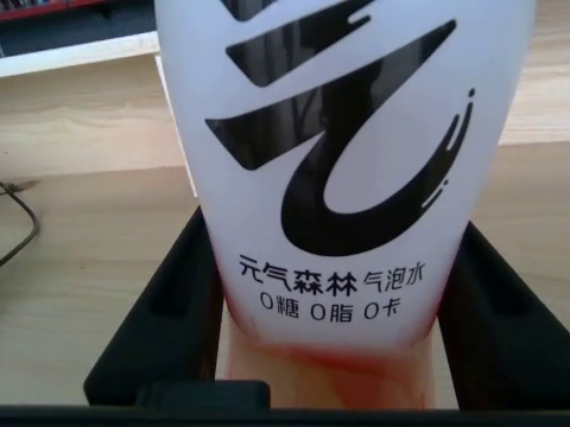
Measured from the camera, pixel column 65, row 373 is 9.4 inches away.
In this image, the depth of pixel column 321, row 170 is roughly 2.5 inches.
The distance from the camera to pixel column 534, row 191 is 12.9 inches.
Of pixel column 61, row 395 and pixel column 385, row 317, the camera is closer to pixel column 385, row 317.
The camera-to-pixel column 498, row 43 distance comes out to 2.1 inches.
